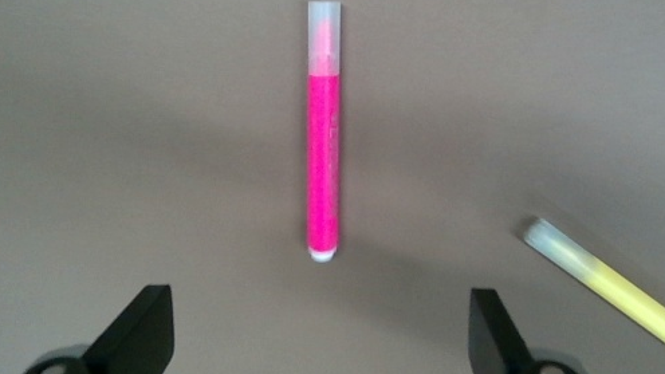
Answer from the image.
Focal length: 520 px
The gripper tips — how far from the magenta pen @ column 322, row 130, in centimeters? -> Approximately 10.7 cm.
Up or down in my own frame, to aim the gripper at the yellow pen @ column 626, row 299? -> It's down.
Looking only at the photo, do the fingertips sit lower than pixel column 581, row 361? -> No.
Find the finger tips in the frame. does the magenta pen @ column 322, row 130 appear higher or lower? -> In the frame, the magenta pen @ column 322, row 130 appears higher than the finger tips.
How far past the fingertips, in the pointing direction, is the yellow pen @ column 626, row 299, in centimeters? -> Looks like 9.9 cm.
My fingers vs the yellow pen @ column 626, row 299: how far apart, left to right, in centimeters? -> I'd say 15.1 cm right.
